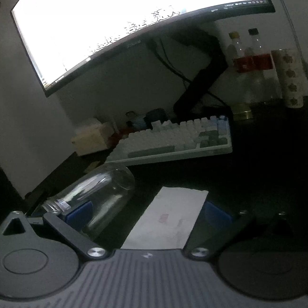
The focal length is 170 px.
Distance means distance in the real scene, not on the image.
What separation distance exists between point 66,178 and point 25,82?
694 millimetres

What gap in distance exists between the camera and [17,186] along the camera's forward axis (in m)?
0.99

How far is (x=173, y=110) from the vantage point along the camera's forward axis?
2.006ft

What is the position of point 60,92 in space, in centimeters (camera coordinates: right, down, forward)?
(-44.3, -29.7, 71.9)

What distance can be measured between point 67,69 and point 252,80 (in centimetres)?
54.0

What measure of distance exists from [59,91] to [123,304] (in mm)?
880

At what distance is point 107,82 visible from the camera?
0.63 metres

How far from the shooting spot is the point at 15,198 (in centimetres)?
96.7

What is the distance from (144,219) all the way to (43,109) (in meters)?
0.86

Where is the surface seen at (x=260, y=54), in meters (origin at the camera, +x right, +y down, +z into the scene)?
(0.309, -0.285, 0.378)

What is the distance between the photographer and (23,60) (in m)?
0.66

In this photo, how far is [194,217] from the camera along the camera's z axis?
22.2 cm

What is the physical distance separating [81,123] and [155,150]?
14.42 inches

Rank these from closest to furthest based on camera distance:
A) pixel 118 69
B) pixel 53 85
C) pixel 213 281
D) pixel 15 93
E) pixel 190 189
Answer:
pixel 213 281, pixel 190 189, pixel 53 85, pixel 118 69, pixel 15 93

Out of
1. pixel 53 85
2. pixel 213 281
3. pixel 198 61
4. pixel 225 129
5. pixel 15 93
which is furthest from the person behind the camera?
pixel 15 93

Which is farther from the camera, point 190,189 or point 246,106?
point 246,106

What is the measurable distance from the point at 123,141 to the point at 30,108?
736mm

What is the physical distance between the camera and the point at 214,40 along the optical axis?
0.43 meters

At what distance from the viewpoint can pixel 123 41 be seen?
302 mm

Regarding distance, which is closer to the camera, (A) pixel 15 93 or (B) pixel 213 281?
(B) pixel 213 281

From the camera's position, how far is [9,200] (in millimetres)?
920

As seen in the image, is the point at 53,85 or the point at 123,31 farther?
the point at 53,85

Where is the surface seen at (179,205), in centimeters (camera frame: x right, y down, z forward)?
(3.8, 7.6, 25.0)
